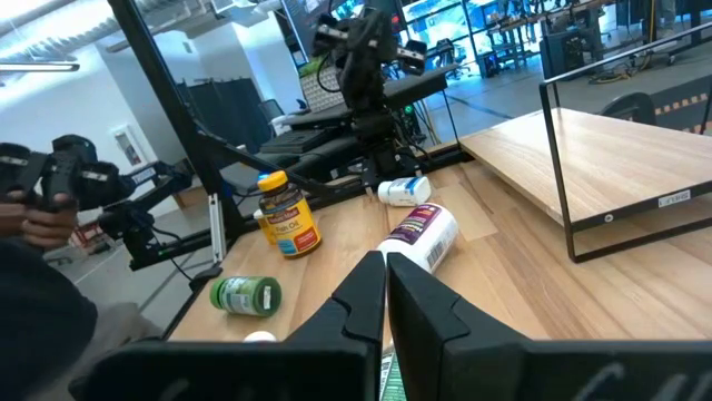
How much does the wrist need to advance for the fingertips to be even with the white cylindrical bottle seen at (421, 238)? 25.4 cm
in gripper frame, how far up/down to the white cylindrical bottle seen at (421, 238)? down: 11.8 cm
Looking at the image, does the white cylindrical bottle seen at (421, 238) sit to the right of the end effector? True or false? true
